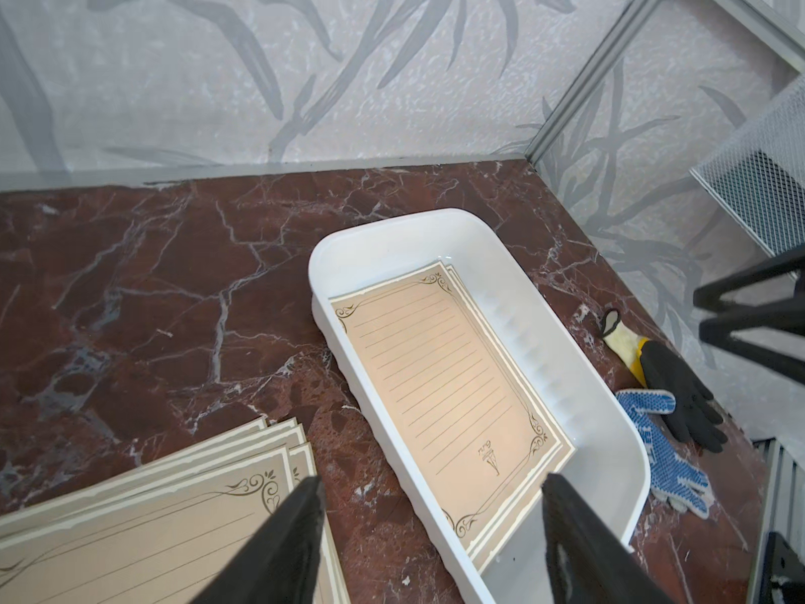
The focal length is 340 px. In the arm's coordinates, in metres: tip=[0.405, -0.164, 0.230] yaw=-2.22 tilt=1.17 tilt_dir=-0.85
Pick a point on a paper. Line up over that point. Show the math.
Paper: pixel (483, 437)
Spot straight below the gripper: (309, 546)
Offset right in the picture ≈ 0.158 m
Offset up in the picture ≈ 0.093 m
Picture right, in the arm's axes = (cos(yaw), sin(yaw)) = (cos(-2.22), sin(-2.22)) = (-0.605, -0.797)
Picture up, in the arm's axes = (-sin(yaw), cos(yaw)) = (0.797, -0.605)
Move = offset right * picture right + offset up * picture up = 0.158 * (-0.605, -0.797) + 0.093 * (0.797, -0.605) = (-0.021, -0.182) m
Goal = tip + move = (0.405, -0.164) + (-0.021, -0.182) = (0.384, -0.346) m
Length of the move = sqrt((-0.021)^2 + (-0.182)^2) = 0.183 m
Already lined up (within 0.02 m)? 0.183 >= 0.02, so no
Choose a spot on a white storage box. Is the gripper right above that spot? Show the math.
White storage box: pixel (373, 252)
Spot straight below the gripper: (309, 546)
Offset right in the picture ≈ 0.006 m
Offset up in the picture ≈ 0.240 m
Picture right, in the arm's axes = (cos(yaw), sin(yaw)) = (cos(-2.22), sin(-2.22)) = (-0.605, -0.797)
Picture up, in the arm's axes = (-sin(yaw), cos(yaw)) = (0.797, -0.605)
Move = offset right * picture right + offset up * picture up = 0.006 * (-0.605, -0.797) + 0.240 * (0.797, -0.605) = (0.188, -0.150) m
Goal = tip + move = (0.405, -0.164) + (0.188, -0.150) = (0.593, -0.314) m
Length of the move = sqrt(0.188^2 + (-0.150)^2) = 0.241 m
Lined up (within 0.02 m)? 0.241 >= 0.02, so no
